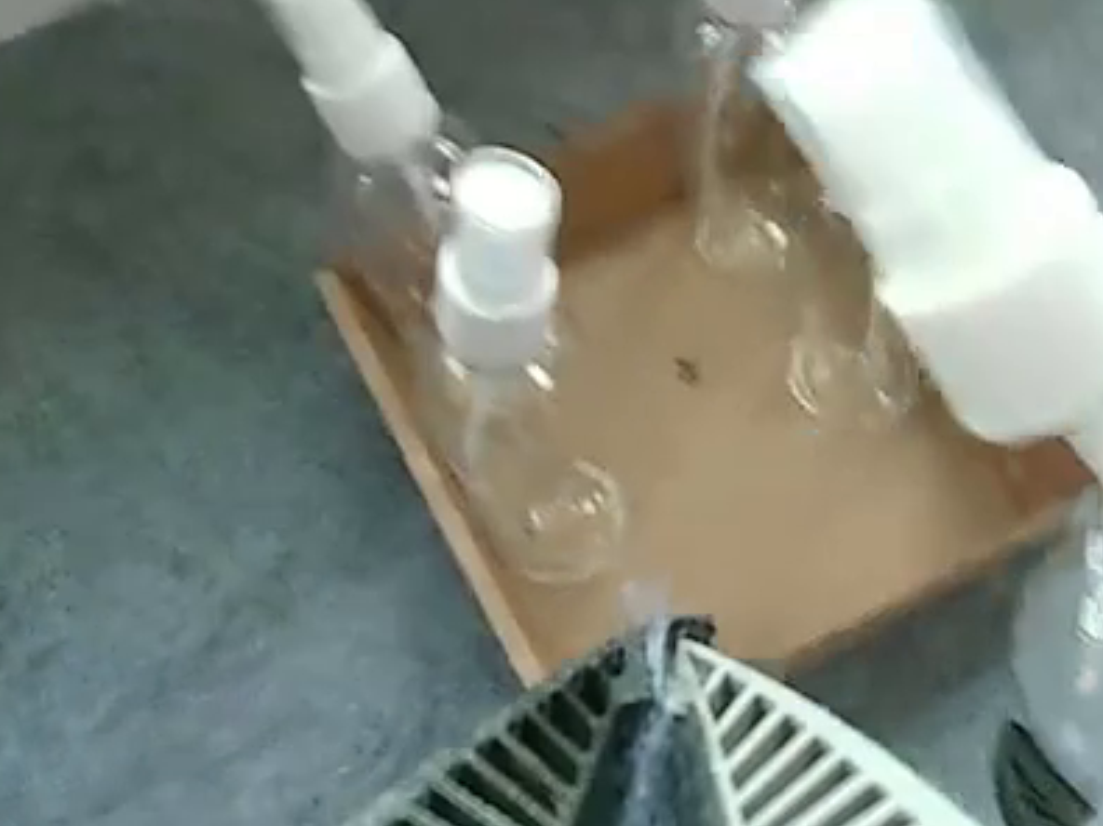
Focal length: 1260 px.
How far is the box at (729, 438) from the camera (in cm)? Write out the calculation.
Actual span ≈ 15.9 cm
Edges: (576, 140), (837, 646)
Span in the image = √((837 − 576)² + (646 − 140)²) = 569 px
Depth = focal length × actual span / span in the image = 1260 × 15.9 / 569 = 35.2 cm
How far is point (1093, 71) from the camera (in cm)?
40.7
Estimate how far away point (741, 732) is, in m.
0.12
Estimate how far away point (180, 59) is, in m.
0.42
